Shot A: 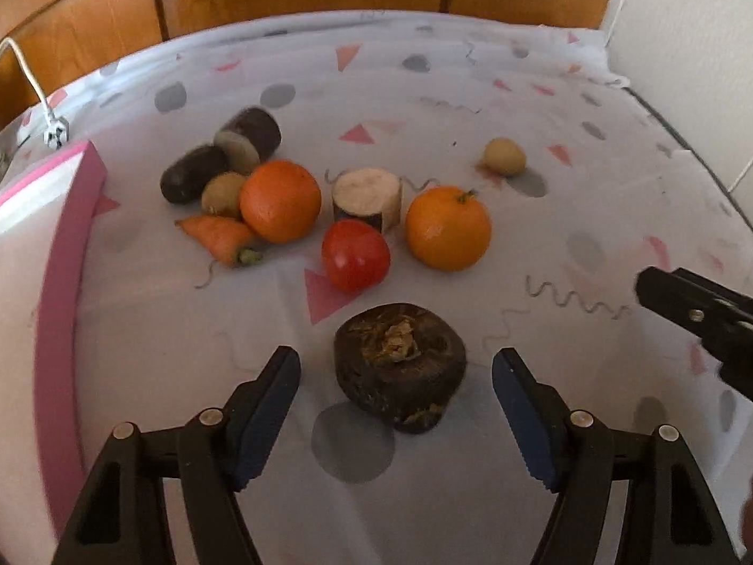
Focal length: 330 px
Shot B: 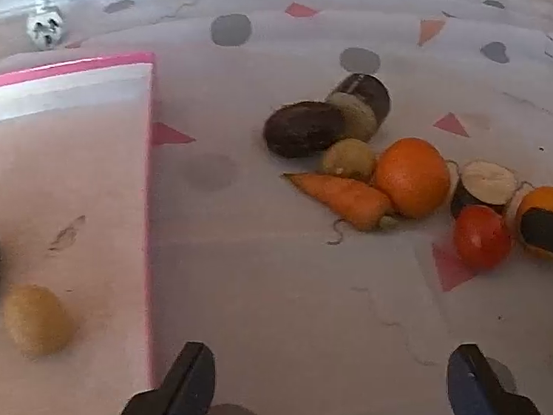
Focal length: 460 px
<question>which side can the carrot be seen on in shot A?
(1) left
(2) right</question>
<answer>1</answer>
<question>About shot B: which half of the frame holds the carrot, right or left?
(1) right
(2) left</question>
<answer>1</answer>
